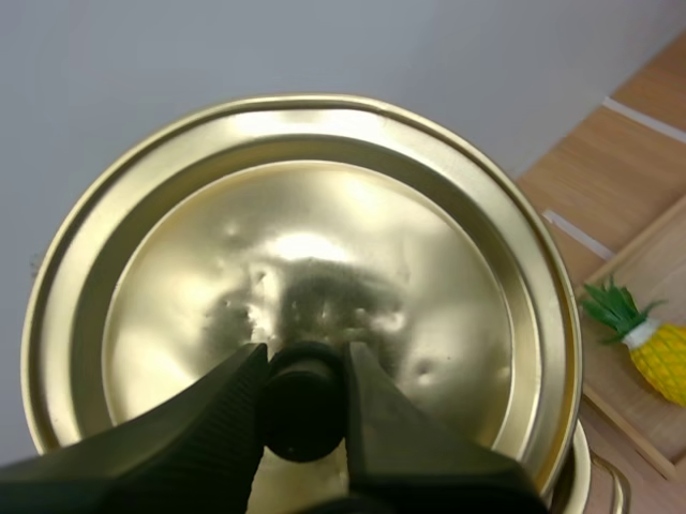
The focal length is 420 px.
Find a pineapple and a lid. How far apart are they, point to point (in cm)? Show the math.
Pineapple: at (656, 343), depth ≈ 34.3 cm
Lid: at (334, 220), depth ≈ 13.6 cm
Gap across the image ≈ 27.3 cm
Depth gap = 34.3 − 13.6 = 20.7 cm
Total distance = √(gap across the image² + depth gap²) = √(27.3² + 20.7²) = 34.3 cm
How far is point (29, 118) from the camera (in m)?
0.190
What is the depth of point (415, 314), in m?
0.138
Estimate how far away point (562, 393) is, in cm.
13.0
